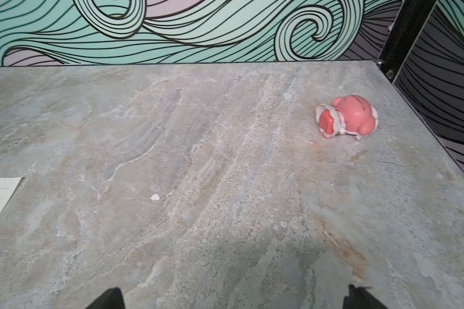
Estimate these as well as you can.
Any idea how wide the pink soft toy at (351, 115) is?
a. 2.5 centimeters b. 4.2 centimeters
b. 4.2 centimeters
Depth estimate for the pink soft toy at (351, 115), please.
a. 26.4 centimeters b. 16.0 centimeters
a. 26.4 centimeters
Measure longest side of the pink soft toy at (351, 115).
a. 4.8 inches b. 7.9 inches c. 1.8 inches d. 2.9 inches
d. 2.9 inches
